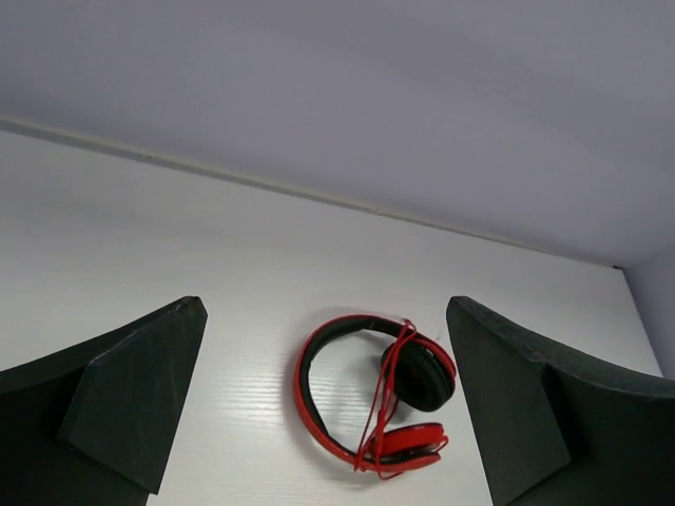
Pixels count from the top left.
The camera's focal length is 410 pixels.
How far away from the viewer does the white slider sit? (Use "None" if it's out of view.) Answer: None
Tell me if pixel (115, 55) is nearer to the camera than 80cm. Answer: yep
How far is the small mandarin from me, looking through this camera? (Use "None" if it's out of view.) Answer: None
What is the Euclidean distance between pixel (3, 172) and the headphones at (308, 392)? (Use "None" if it's out of view.) Answer: 43.5cm
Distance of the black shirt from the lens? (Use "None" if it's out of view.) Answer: None
